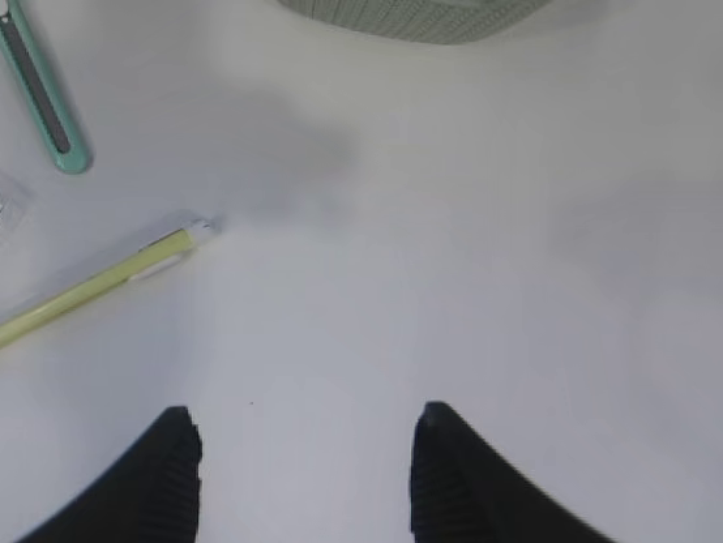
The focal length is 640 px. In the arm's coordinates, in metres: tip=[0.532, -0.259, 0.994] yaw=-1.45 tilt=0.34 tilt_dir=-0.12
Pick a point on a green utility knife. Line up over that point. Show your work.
Green utility knife: at (20, 46)
Where the gripper would land: (260, 302)
Gap right in the image ≈ -0.110 m
Gap up in the image ≈ 0.122 m
Image right, in the arm's axes = (cos(yaw), sin(yaw)) = (cos(-1.45), sin(-1.45)) = (0.121, -0.993)
Image up, in the arm's axes = (-sin(yaw), cos(yaw)) = (0.993, 0.121)
Move = gap right × image right + gap up × image up = -0.110 × (0.121, -0.993) + 0.122 × (0.993, 0.121) = (0.108, 0.124) m
Target = tip + move = (0.532, -0.259) + (0.108, 0.124) = (0.640, -0.135) m
Distance to move = √(0.108² + 0.124²) = 0.164 m
Lined up before moving (within 0.02 m)? 0.164 ≥ 0.02, so no
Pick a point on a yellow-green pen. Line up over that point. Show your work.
Yellow-green pen: at (158, 255)
Where the gripper would land: (260, 302)
Gap right in the image ≈ -0.048 m
Gap up in the image ≈ 0.025 m
Image right, in the arm's axes = (cos(yaw), sin(yaw)) = (cos(-1.45), sin(-1.45)) = (0.121, -0.993)
Image up, in the arm's axes = (-sin(yaw), cos(yaw)) = (0.993, 0.121)
Move = gap right × image right + gap up × image up = -0.048 × (0.121, -0.993) + 0.025 × (0.993, 0.121) = (0.019, 0.051) m
Target = tip + move = (0.532, -0.259) + (0.019, 0.051) = (0.551, -0.208) m
Distance to move = √(0.019² + 0.051²) = 0.054 m
Lined up before moving (within 0.02 m)? 0.054 ≥ 0.02, so no
